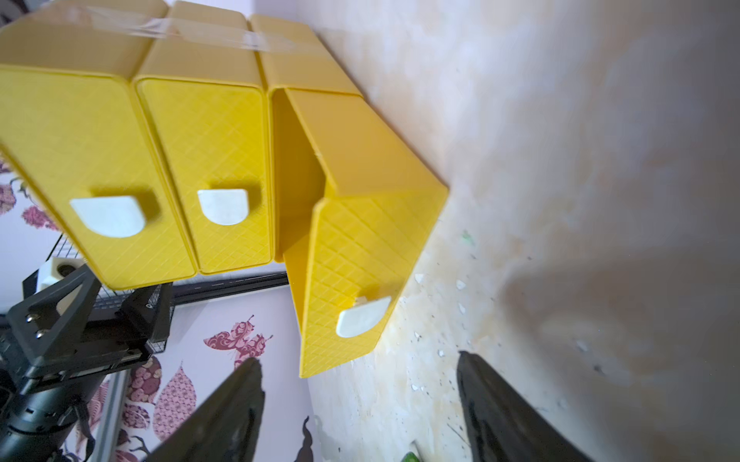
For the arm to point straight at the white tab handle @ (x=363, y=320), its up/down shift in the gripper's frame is 4.5 cm down.
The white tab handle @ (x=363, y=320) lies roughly 8.0 cm from the fingertips.
